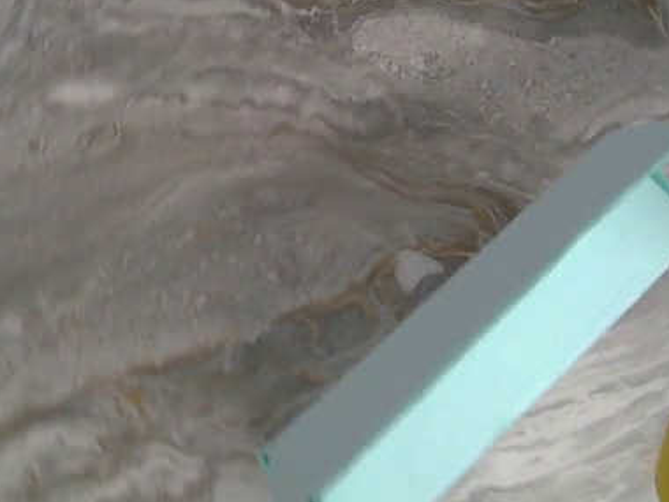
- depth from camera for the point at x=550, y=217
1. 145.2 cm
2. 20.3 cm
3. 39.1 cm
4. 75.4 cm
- 2
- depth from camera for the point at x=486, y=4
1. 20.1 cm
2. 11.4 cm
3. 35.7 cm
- 3
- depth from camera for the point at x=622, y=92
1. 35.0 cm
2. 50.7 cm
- 1
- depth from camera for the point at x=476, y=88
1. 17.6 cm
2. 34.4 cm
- 2
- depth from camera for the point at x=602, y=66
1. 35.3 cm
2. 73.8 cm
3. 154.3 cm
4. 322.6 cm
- 1
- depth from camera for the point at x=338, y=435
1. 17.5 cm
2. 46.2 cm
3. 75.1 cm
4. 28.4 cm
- 1
